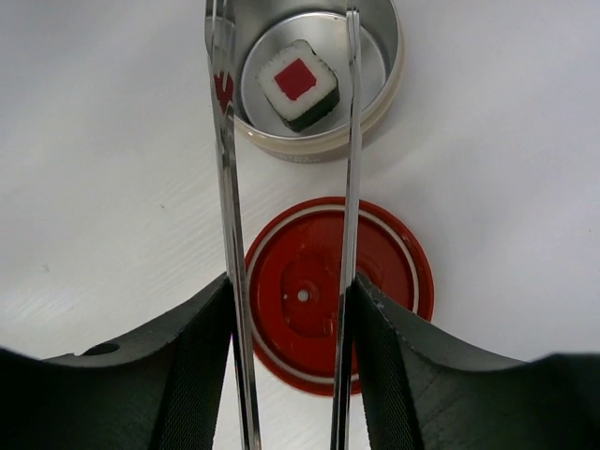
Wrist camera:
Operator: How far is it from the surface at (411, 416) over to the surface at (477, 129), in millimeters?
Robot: approx. 220 millimeters
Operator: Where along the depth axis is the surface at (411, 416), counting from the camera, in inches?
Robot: approx. 2.6 inches
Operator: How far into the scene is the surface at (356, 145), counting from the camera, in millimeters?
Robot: approx. 226 millimeters
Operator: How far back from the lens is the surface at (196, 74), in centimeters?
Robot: approx. 27.2 centimeters
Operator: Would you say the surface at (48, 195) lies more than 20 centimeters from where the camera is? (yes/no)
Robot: yes
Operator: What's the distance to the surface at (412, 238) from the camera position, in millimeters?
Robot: approx. 224 millimeters
